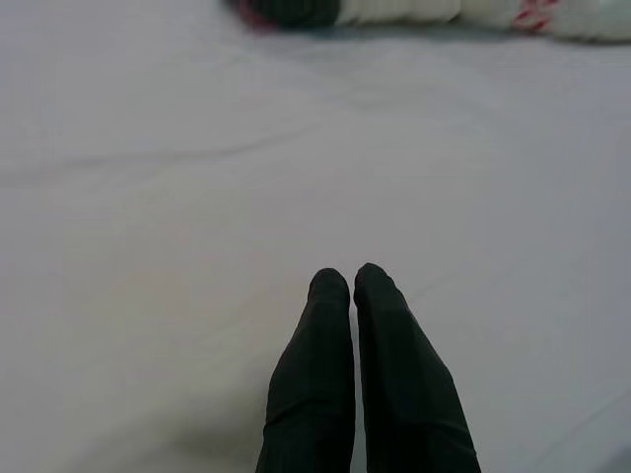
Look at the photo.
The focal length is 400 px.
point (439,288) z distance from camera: 16.2 cm.
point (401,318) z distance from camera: 7.5 cm.
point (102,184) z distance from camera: 18.6 cm.
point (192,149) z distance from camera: 20.1 cm.
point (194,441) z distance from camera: 11.9 cm.
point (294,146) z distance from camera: 20.8 cm.
